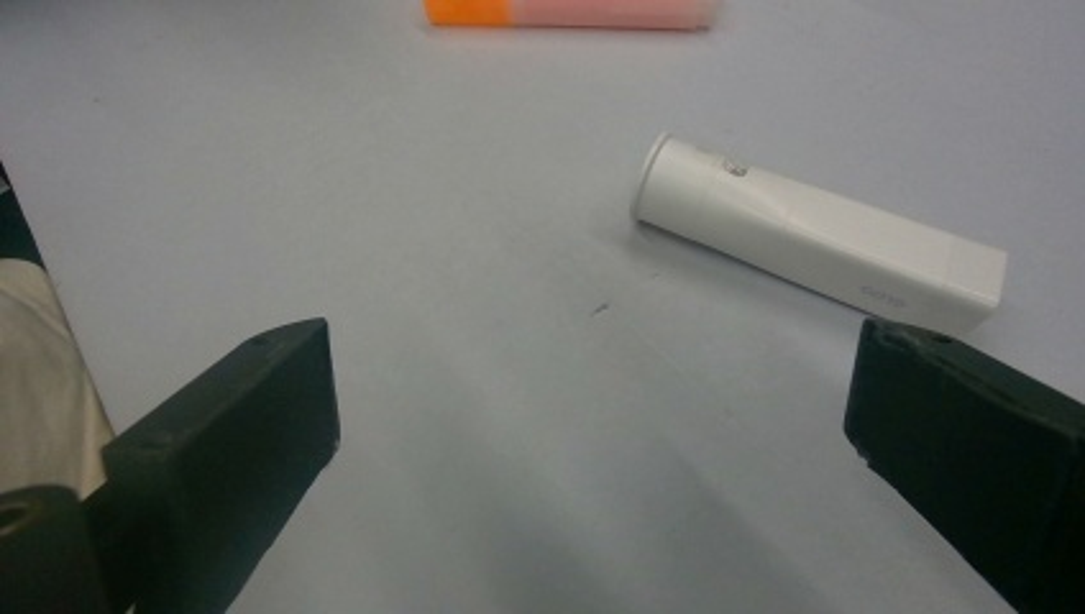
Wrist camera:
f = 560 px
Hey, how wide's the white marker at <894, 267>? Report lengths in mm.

Around 24 millimetres across.

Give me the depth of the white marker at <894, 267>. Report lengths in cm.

Depth: 13.1 centimetres.

